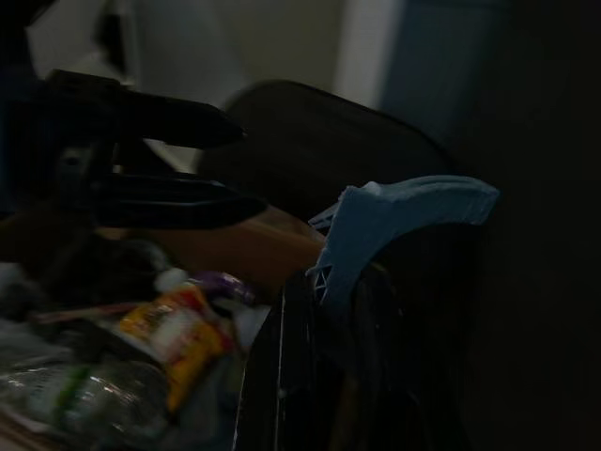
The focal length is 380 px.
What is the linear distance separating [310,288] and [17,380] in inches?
14.71

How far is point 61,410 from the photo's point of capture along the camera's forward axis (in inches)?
11.97

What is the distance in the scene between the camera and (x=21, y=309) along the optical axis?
390 mm

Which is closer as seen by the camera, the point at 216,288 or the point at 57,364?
the point at 57,364

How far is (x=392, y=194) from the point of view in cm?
8.4

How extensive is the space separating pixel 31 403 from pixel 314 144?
392 millimetres

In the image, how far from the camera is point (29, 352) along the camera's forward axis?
0.359 m

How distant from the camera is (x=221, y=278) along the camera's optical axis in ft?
1.682

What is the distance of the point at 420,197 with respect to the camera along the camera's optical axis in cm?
8.5

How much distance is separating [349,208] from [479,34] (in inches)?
18.30

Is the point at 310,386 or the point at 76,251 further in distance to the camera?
the point at 76,251

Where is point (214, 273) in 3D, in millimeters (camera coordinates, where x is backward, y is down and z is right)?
(-518, 72, -118)

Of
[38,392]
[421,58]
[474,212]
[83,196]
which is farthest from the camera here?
[421,58]

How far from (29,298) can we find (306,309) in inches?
16.95

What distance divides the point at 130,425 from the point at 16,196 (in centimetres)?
23.0

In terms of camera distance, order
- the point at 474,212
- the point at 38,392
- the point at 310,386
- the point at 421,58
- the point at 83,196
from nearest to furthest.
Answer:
1. the point at 310,386
2. the point at 474,212
3. the point at 83,196
4. the point at 38,392
5. the point at 421,58

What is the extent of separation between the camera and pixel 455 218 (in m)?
0.090

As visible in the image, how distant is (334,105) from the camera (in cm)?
48.8

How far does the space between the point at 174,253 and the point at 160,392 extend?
259 mm

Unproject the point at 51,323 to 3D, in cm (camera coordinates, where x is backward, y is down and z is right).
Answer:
(-38.0, 10.3, -25.0)

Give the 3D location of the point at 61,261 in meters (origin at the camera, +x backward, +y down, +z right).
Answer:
(-0.415, 0.045, -0.262)

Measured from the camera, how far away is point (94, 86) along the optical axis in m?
0.176

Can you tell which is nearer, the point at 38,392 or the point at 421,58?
the point at 38,392
